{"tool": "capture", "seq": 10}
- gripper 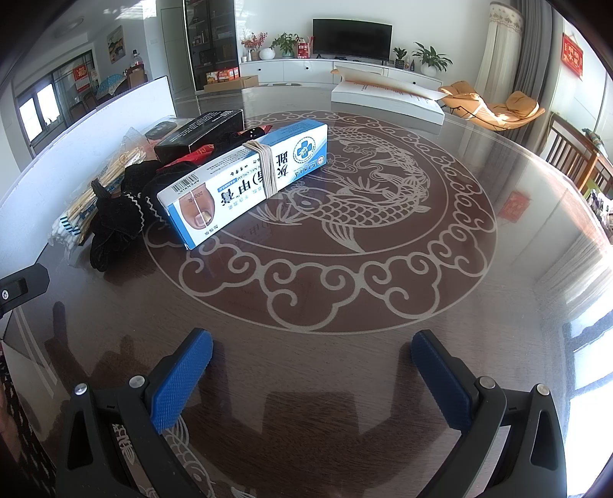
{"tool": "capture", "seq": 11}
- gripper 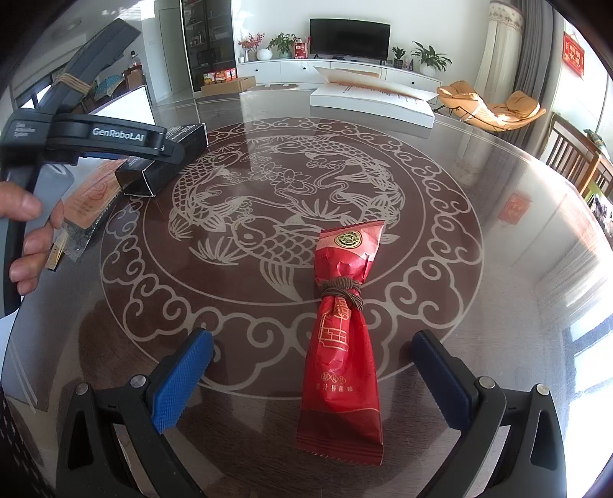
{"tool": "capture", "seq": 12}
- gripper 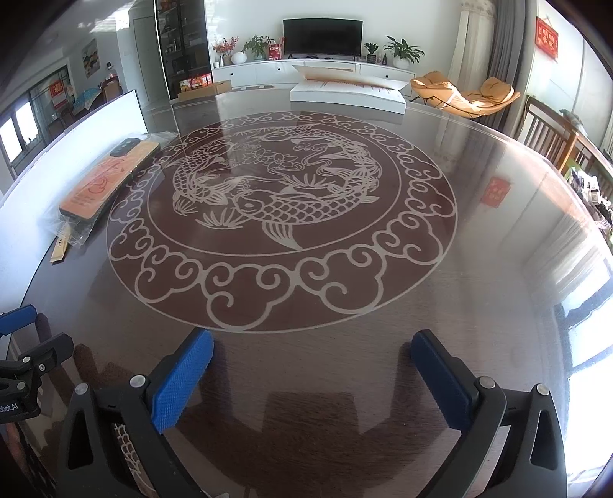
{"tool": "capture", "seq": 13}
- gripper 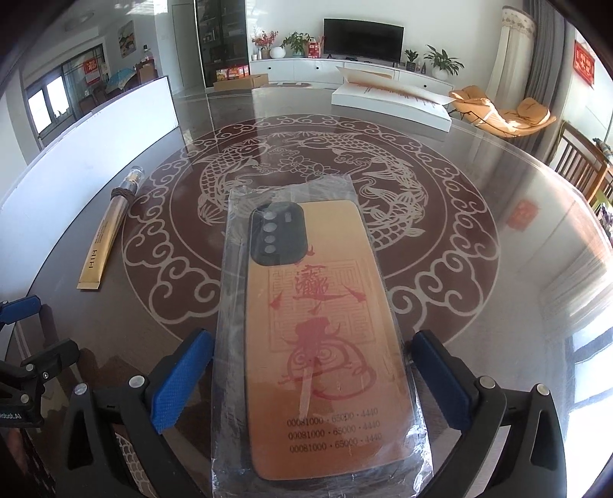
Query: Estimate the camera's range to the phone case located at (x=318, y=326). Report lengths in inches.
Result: roughly 4.2 in
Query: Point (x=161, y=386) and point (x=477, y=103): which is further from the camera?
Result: point (x=477, y=103)
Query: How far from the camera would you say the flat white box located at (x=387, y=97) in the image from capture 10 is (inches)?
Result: roughly 12.5 in
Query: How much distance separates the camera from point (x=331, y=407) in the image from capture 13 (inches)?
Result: roughly 3.3 in
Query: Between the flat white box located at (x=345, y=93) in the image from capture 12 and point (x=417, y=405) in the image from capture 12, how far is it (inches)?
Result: roughly 17.0 in
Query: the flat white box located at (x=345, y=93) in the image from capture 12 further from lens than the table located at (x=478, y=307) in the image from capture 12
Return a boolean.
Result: true
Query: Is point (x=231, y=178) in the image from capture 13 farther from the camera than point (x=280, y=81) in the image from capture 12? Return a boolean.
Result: false
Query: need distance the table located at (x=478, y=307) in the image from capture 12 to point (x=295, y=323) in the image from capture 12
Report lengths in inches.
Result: roughly 4.6 in
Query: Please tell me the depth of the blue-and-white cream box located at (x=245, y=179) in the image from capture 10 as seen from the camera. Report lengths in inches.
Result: roughly 5.9 in
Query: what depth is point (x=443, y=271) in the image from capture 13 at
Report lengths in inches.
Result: roughly 5.5 in
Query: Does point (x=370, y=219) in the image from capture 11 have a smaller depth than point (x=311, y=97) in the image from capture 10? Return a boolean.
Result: true
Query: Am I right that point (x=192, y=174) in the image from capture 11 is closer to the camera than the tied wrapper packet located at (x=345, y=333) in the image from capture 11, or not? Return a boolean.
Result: false
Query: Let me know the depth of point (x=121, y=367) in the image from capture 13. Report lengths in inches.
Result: roughly 3.8 in
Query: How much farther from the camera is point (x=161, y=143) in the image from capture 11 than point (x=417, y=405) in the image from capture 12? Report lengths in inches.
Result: 1.4 in
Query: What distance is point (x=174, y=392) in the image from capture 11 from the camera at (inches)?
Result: roughly 2.5 in
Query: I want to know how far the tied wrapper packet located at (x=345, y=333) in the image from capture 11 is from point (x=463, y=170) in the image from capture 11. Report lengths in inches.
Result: roughly 10.0 in
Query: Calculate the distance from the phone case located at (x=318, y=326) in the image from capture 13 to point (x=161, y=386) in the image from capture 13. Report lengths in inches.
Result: roughly 2.9 in
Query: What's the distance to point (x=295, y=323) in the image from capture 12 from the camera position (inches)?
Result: roughly 4.7 in
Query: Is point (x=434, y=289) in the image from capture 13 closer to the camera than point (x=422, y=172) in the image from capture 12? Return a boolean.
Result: true
